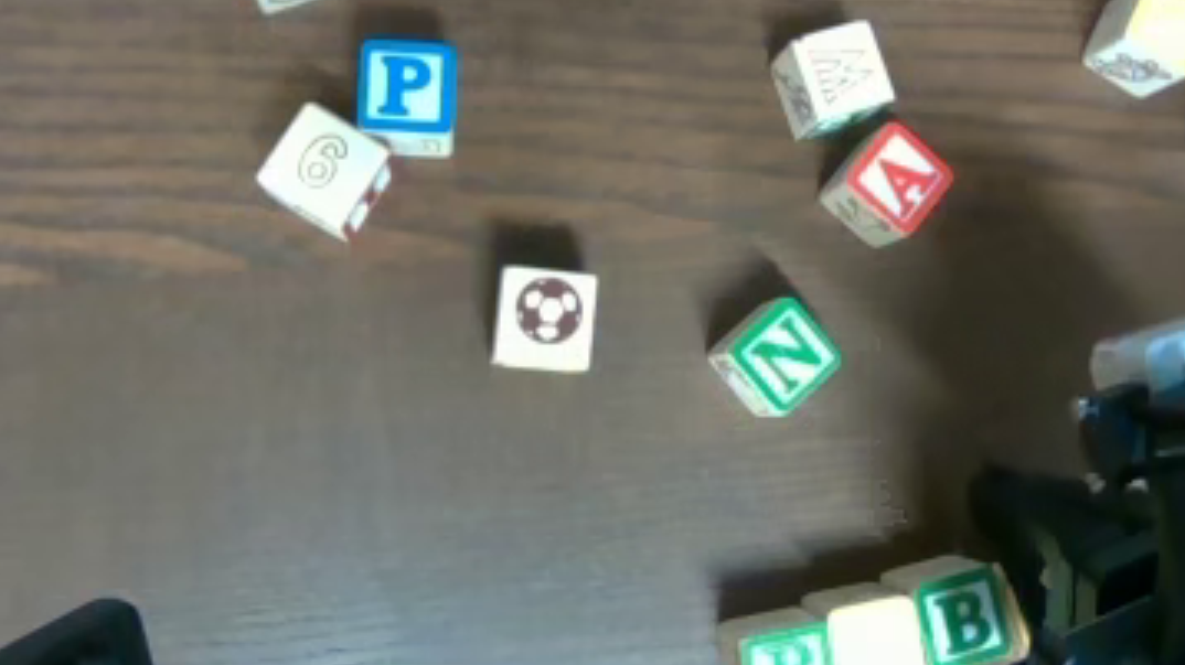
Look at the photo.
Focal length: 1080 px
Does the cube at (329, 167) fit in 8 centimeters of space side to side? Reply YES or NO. YES
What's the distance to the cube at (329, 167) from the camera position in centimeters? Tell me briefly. The range from the camera to the cube at (329, 167) is 33.3 centimeters.
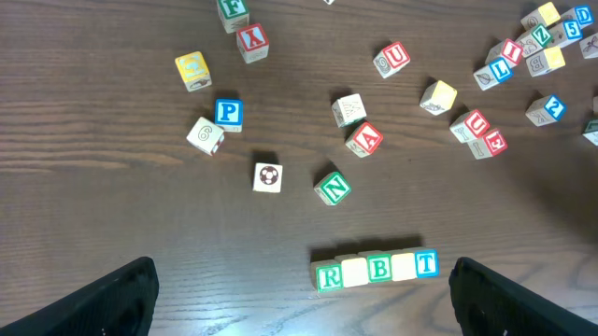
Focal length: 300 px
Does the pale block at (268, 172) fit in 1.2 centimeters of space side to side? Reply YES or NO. NO
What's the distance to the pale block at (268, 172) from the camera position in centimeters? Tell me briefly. The range from the camera to the pale block at (268, 172) is 34.0 centimeters.
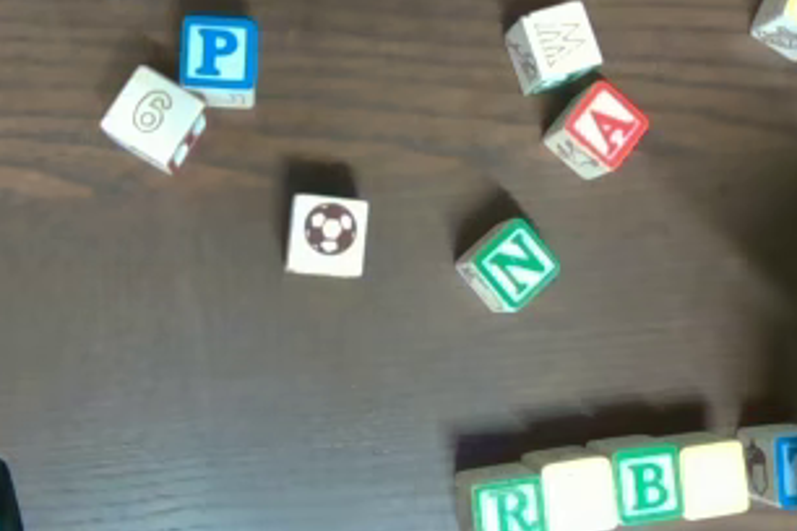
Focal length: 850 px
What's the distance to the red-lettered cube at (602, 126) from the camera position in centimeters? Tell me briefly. The range from the camera to the red-lettered cube at (602, 126) is 36.7 centimeters.
